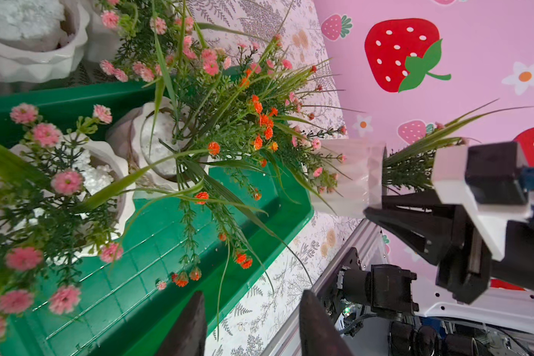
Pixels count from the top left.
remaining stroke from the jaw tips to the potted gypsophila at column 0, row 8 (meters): 0.14
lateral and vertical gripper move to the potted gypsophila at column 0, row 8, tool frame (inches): left: 7 and up: 4
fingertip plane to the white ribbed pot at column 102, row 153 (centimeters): 12
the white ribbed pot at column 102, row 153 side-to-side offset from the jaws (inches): left: 5
